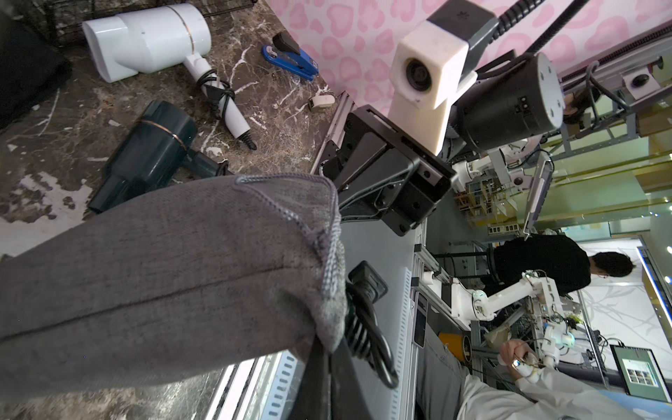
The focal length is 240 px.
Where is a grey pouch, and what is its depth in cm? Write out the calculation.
Pixel: (197, 280)
Endpoints: (148, 193), (183, 378)
Apparent size = √((183 - 148)² + (378 - 193)²) = 188 px
Real size ≈ 8.4 cm
Distance = focal length · real size / apparent size = 240 · 8.4 / 188 = 10.7 cm
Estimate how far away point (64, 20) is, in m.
0.306
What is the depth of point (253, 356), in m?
0.095
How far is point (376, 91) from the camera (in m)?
0.735
